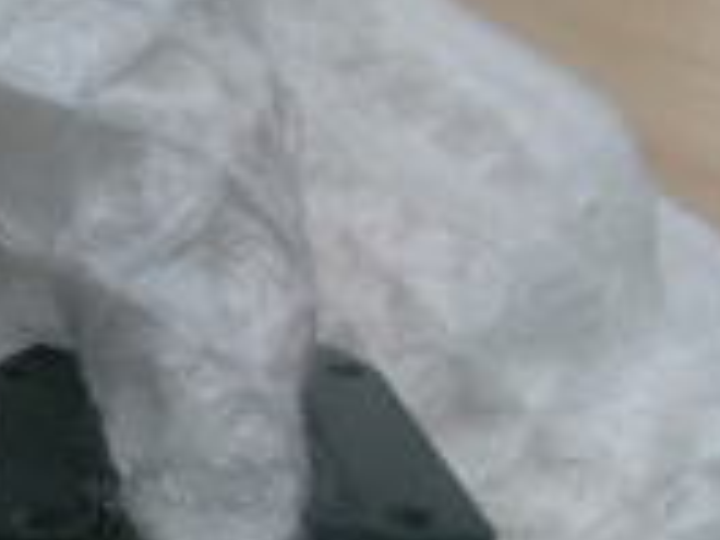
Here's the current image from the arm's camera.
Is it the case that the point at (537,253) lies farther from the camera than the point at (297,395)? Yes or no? yes
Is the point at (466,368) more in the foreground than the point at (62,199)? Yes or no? no
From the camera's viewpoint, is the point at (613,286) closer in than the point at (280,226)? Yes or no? no
